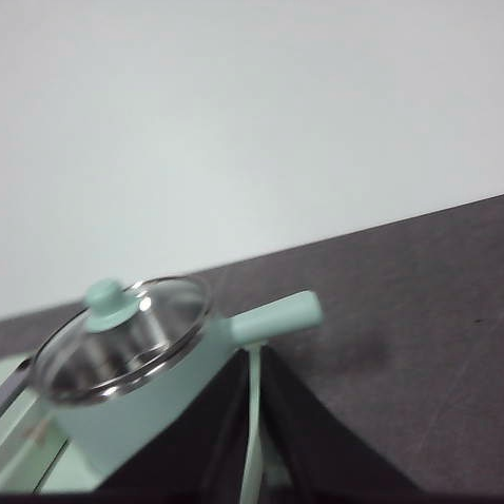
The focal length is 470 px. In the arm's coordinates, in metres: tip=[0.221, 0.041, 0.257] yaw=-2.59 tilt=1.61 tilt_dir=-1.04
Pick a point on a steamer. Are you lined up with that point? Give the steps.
Steamer: pixel (154, 403)
Where the gripper would land, going straight down: below the picture
Error right in the picture ≈ -0.118 m
Error up in the picture ≈ 0.179 m
Picture right, in the arm's axes = (cos(yaw), sin(yaw)) = (cos(-2.59), sin(-2.59)) = (-0.852, -0.524)
Picture up, in the arm's axes = (-sin(yaw), cos(yaw)) = (0.524, -0.852)
Move = error right * picture right + error up * picture up = -0.118 * (-0.852, -0.524) + 0.179 * (0.524, -0.852) = (0.194, -0.091) m
New position = tip + move = (0.221, 0.041) + (0.194, -0.091) = (0.415, -0.050) m
Distance to move = sqrt(0.194^2 + (-0.091)^2) = 0.214 m
Lined up (within 0.02 m)? 0.214 >= 0.02, so no
